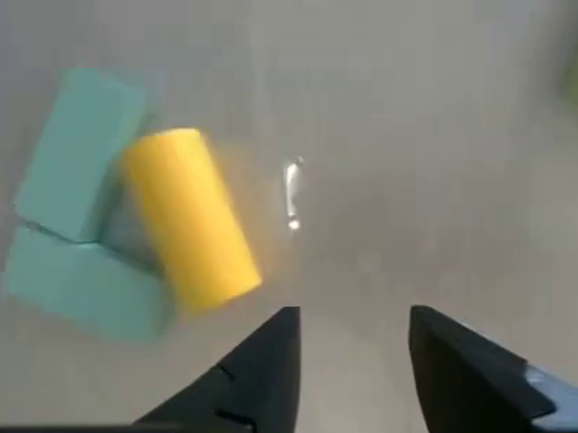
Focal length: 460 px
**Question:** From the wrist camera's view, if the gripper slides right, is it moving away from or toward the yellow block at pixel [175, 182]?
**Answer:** away from

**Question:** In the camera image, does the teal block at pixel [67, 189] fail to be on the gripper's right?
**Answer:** yes

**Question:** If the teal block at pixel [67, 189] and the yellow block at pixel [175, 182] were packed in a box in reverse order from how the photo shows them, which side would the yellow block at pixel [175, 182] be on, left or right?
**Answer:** left

